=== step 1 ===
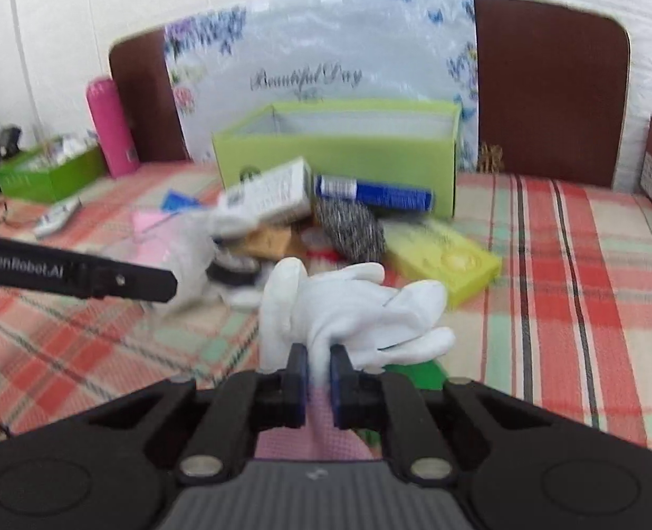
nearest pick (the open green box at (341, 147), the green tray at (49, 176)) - the open green box
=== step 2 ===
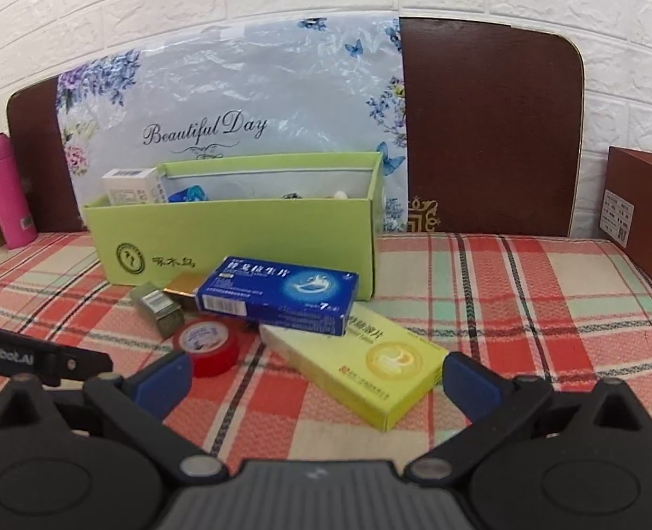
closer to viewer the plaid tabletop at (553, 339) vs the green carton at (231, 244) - the plaid tabletop
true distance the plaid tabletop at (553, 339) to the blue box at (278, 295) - 211 mm
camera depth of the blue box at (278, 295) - 272 mm
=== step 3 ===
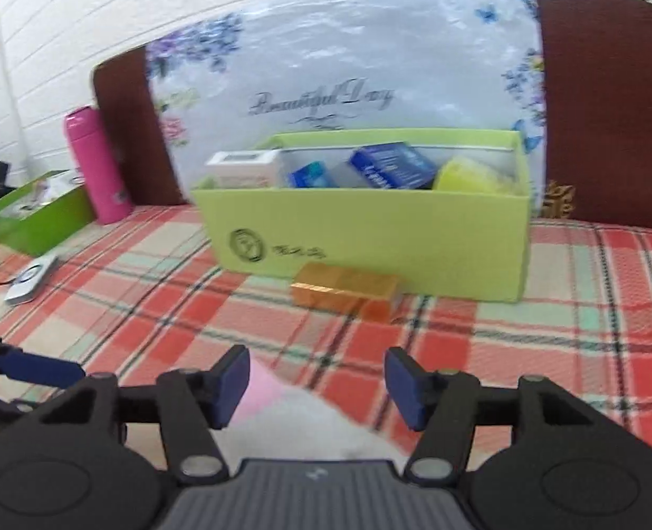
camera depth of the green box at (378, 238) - 286 mm
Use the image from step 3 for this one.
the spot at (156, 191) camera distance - 589 mm
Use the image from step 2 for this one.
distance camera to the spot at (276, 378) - 255 mm
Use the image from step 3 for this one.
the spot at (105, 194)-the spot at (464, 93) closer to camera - the spot at (464, 93)
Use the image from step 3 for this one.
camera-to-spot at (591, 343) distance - 227 mm
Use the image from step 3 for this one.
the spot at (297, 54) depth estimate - 385 mm
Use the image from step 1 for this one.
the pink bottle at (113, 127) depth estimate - 617 mm
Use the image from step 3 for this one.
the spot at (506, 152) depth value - 352 mm
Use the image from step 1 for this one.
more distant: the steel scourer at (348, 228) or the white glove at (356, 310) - the steel scourer
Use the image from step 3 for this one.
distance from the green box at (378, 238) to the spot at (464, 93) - 189 mm
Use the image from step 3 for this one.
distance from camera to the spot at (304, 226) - 308 mm
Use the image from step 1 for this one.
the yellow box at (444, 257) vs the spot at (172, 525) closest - the spot at (172, 525)
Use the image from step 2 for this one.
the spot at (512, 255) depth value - 367 mm
